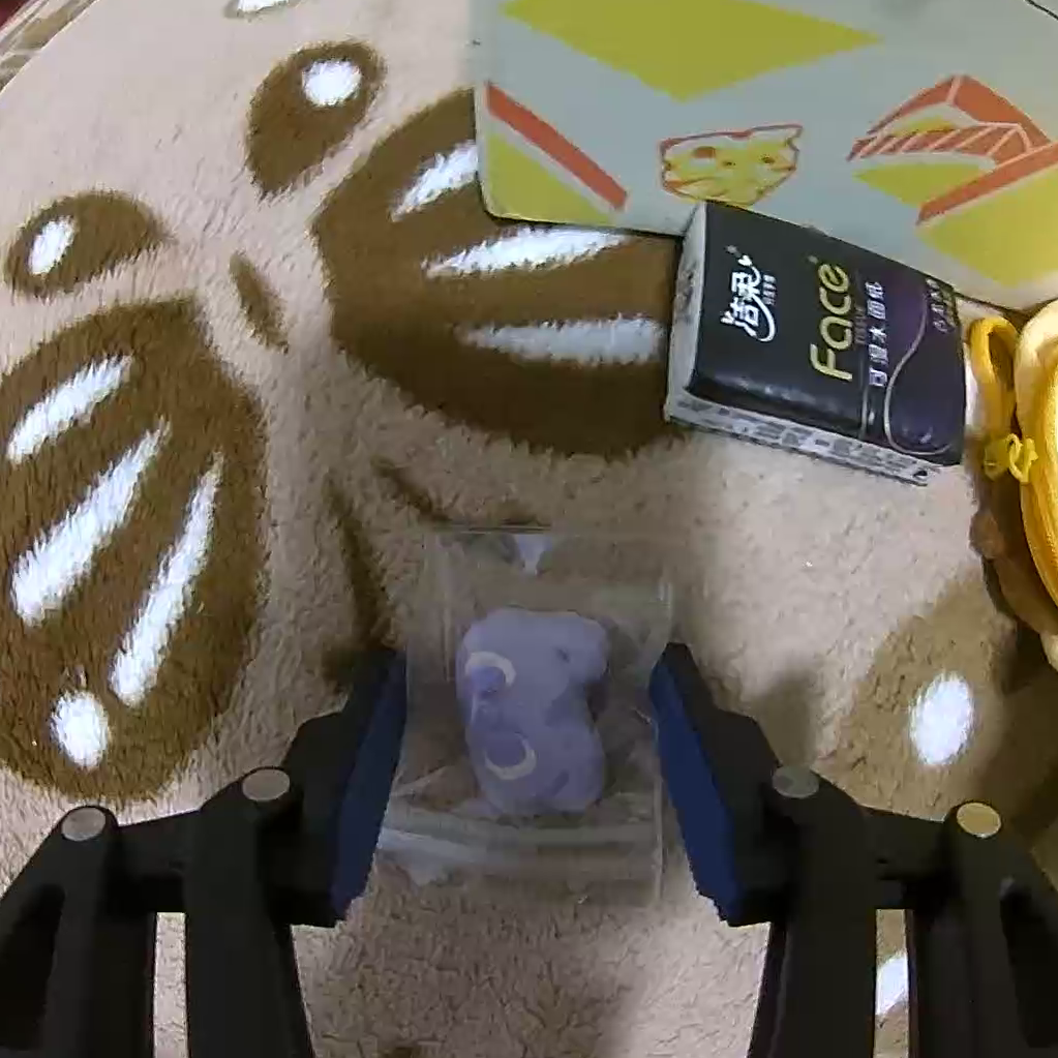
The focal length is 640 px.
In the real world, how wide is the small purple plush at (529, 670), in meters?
0.023
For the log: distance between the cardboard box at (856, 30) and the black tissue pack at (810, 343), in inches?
2.3
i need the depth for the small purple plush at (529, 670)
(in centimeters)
11.2
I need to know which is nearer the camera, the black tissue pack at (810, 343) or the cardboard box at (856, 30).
cardboard box
